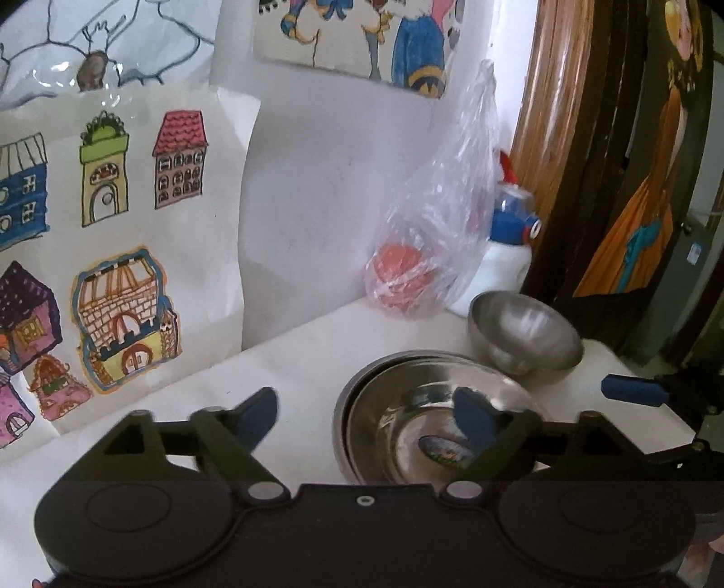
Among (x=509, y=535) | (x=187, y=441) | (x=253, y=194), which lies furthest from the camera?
(x=253, y=194)

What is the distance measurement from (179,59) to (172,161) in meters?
0.067

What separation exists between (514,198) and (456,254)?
98 mm

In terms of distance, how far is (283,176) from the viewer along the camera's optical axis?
0.244 m

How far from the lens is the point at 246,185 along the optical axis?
0.225 metres

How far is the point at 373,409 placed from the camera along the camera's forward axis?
23.4cm

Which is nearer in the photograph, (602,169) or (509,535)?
(509,535)

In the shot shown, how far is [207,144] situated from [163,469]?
0.197 m

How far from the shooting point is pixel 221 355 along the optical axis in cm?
27.2

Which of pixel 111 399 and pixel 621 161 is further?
pixel 621 161

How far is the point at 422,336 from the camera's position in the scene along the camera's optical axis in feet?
1.144

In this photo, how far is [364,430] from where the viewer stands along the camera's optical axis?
217 millimetres

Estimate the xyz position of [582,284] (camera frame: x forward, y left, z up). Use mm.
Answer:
(674, -512, 64)

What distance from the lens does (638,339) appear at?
1.309 m

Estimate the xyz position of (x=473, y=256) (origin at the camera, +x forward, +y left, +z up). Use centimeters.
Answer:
(32.2, -10.9, 5.5)

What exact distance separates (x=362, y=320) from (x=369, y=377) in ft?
0.376

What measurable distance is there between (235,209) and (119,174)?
0.093 m

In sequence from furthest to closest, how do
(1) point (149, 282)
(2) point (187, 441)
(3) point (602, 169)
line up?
(3) point (602, 169), (1) point (149, 282), (2) point (187, 441)

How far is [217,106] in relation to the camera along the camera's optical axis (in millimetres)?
169

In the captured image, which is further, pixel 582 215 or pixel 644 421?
pixel 582 215

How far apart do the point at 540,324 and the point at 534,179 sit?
7.57 inches

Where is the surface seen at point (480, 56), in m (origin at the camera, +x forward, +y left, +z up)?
(0.335, -0.155, 0.341)

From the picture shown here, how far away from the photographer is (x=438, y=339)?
0.348m
